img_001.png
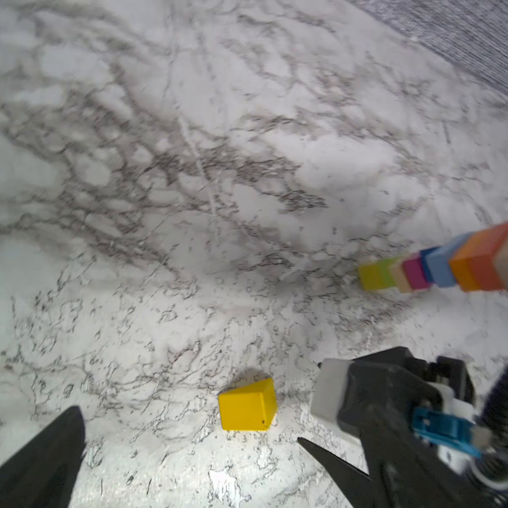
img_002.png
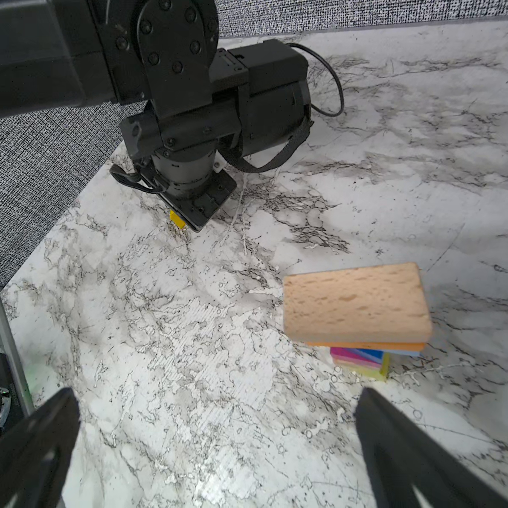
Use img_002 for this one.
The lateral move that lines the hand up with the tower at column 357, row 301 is 6.3 cm right.
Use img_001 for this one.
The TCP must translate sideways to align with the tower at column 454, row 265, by 19.9 cm right.
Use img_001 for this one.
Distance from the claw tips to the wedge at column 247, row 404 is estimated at 16.4 cm.
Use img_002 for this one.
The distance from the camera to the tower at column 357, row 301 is 12.7 cm.
